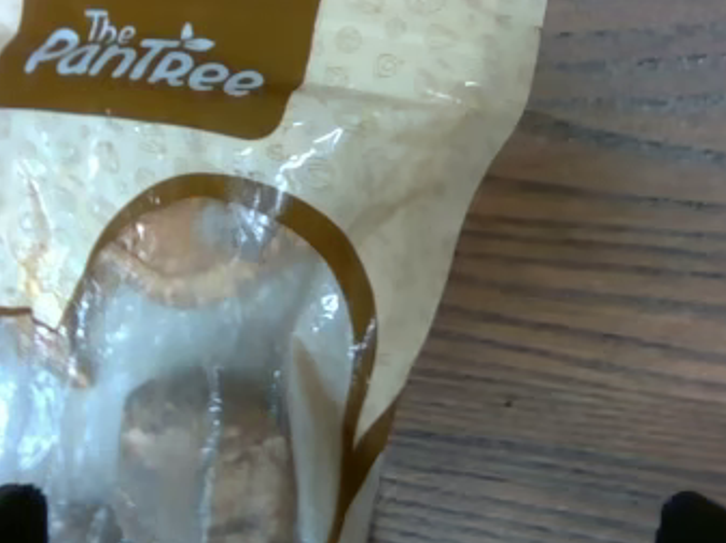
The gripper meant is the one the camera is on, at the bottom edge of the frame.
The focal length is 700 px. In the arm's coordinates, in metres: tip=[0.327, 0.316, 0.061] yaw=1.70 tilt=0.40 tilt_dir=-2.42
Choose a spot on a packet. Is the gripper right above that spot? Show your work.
Packet: at (220, 63)
Where the gripper would land: (425, 391)
Error right in the picture ≈ -0.040 m
Error up in the picture ≈ 0.072 m
Picture right, in the arm's axes = (cos(yaw), sin(yaw)) = (cos(1.70), sin(1.70)) = (-0.129, 0.992)
Picture up, in the arm's axes = (-sin(yaw), cos(yaw)) = (-0.992, -0.129)
Move = error right × picture right + error up × picture up = -0.040 × (-0.129, 0.992) + 0.072 × (-0.992, -0.129) = (-0.066, -0.049) m
New position = tip + move = (0.327, 0.316) + (-0.066, -0.049) = (0.261, 0.267) m
Distance to move = √((-0.066)² + (-0.049)²) = 0.082 m
Lined up (within 0.02 m)? 0.082 ≥ 0.02, so no
